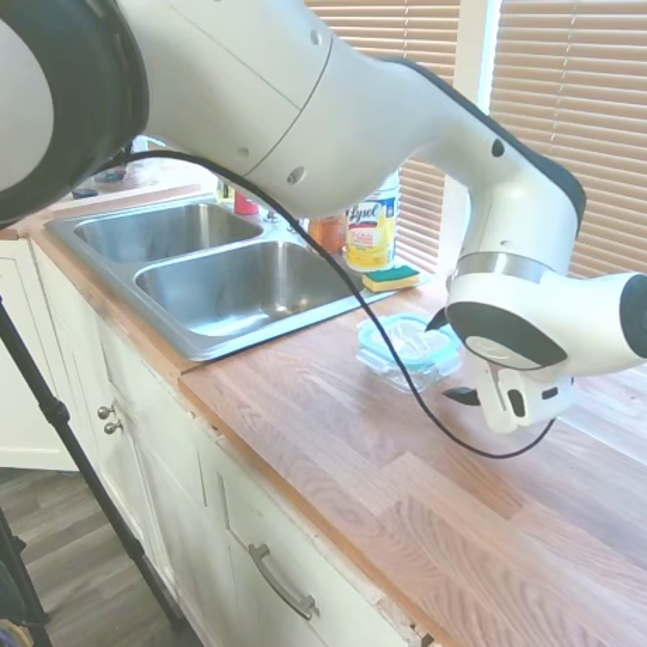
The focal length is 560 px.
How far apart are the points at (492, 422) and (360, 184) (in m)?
0.41
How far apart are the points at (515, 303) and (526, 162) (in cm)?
11.9
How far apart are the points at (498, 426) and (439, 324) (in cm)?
15.9
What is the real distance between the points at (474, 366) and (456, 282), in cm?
21.2
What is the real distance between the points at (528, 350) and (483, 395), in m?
0.21
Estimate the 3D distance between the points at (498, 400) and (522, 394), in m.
0.07
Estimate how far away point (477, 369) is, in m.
0.66
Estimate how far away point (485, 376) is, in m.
0.64
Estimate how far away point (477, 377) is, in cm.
66.0
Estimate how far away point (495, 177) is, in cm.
46.3
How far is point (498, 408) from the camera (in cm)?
63.4
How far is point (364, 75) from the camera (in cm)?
31.4
